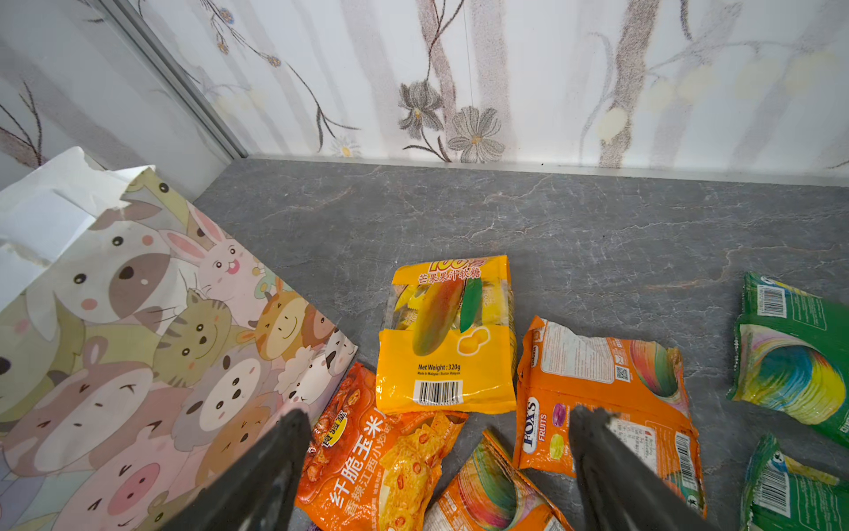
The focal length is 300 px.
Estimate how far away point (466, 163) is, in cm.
55.4
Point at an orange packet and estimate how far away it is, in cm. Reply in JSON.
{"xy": [623, 377], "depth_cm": 26.3}
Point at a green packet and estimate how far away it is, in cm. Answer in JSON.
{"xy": [791, 328], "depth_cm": 26.3}
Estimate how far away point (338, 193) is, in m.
0.557
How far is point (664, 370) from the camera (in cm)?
26.8
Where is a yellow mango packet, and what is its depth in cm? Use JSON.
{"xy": [449, 355], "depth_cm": 28.8}
